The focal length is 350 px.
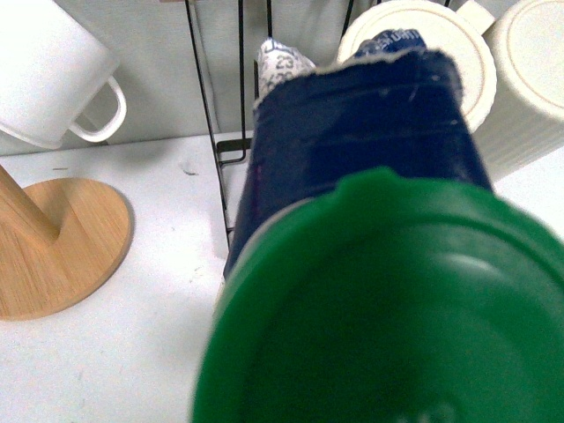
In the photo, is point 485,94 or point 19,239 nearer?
point 485,94

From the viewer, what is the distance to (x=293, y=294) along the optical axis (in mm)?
64

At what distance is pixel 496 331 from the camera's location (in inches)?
2.41

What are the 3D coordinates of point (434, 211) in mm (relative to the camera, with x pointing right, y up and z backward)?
(30, 1, -69)

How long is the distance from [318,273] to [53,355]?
0.783ft

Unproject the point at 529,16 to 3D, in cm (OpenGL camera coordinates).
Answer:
(12.0, 9.8, -17.0)

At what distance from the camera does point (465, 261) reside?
0.07m

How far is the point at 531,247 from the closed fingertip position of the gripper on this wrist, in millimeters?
66

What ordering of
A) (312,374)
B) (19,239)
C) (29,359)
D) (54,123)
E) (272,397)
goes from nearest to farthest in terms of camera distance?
(272,397)
(312,374)
(54,123)
(29,359)
(19,239)

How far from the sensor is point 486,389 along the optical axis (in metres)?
0.06

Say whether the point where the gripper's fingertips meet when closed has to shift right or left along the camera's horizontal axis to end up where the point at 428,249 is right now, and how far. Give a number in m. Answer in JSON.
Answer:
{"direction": "right", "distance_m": 0.019}

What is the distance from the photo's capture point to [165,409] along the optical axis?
21.2 cm

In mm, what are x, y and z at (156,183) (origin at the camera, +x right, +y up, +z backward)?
(-116, 31, -324)

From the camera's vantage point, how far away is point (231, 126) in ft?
1.16

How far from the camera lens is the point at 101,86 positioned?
21.0 cm

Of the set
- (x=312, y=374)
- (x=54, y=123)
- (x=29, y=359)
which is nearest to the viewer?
(x=312, y=374)

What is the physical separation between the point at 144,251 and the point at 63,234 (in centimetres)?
6.2

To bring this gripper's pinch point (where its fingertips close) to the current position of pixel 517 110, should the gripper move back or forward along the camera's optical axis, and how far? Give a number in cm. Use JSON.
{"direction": "forward", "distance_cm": 6.6}

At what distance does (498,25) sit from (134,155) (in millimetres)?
309

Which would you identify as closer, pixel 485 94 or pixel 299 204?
pixel 299 204

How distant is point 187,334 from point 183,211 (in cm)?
10.9

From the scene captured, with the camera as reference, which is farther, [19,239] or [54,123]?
[19,239]

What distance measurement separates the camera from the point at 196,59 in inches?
10.80

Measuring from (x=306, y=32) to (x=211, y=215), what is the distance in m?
0.16

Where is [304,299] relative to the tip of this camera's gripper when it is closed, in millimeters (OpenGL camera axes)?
(-5, 6, 35)

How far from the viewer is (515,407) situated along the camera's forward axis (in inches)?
2.42
